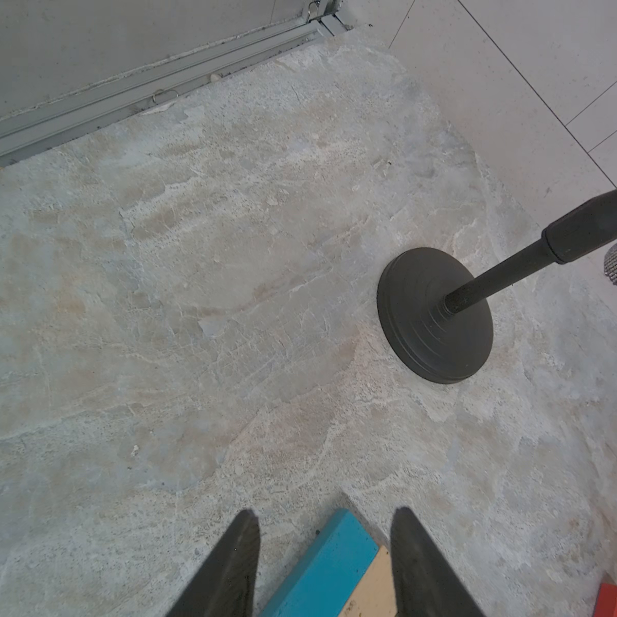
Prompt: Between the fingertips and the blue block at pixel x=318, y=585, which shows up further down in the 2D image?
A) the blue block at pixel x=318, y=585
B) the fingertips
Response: A

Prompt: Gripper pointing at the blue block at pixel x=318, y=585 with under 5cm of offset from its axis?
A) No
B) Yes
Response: A

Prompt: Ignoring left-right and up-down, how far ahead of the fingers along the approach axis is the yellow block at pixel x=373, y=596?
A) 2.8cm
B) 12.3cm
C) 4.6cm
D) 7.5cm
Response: C

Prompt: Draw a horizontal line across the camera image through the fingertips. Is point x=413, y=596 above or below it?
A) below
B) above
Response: A

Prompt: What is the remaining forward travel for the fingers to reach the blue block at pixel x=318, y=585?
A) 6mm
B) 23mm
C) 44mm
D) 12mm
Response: C

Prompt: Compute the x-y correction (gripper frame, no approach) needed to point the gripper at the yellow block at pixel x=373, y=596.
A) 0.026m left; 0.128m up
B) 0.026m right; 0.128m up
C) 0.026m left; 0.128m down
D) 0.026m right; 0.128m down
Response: D

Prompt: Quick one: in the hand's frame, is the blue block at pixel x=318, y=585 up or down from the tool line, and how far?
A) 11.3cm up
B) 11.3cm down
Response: B

